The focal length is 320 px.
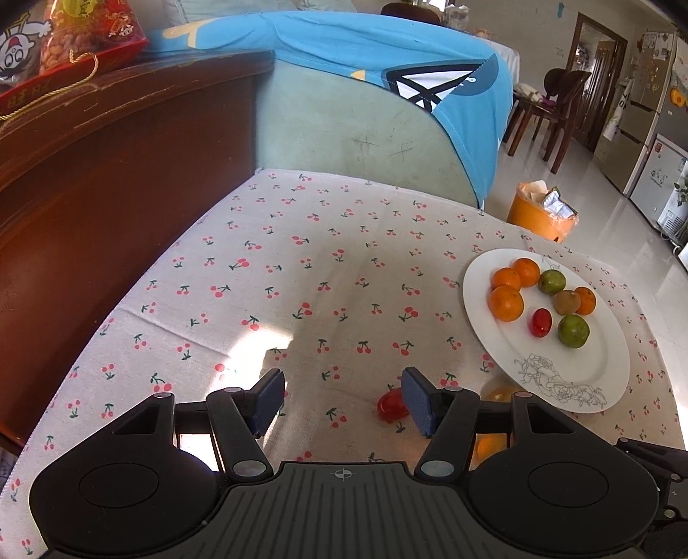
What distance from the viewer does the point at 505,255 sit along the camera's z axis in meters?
0.324

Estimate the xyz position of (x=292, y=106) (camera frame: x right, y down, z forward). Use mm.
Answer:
(-68, -248, 360)

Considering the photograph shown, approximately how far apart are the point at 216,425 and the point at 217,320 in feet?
0.545

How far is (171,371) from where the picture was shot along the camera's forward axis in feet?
0.640

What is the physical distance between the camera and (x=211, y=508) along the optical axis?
0.048 m

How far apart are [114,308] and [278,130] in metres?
0.306

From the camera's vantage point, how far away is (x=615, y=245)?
1216 mm

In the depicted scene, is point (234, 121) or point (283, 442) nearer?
point (283, 442)

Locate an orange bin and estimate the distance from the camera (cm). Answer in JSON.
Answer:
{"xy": [542, 211], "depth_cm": 68.1}

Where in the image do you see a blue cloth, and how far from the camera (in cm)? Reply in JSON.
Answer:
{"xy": [380, 47], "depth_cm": 28.2}

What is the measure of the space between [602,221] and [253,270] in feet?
6.549

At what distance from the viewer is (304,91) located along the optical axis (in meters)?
0.343

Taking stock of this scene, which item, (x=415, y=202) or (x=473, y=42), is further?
(x=415, y=202)

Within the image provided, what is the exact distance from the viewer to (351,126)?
362 millimetres

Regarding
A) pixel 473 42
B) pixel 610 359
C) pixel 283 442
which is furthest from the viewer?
pixel 473 42

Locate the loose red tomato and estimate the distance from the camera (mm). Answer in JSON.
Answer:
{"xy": [391, 406], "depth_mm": 191}

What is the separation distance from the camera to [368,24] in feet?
0.879

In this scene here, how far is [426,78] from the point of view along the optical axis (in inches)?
11.59

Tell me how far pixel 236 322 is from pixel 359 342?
0.093 metres

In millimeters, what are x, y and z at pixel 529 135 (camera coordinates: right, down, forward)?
(1759, -1551, 2416)
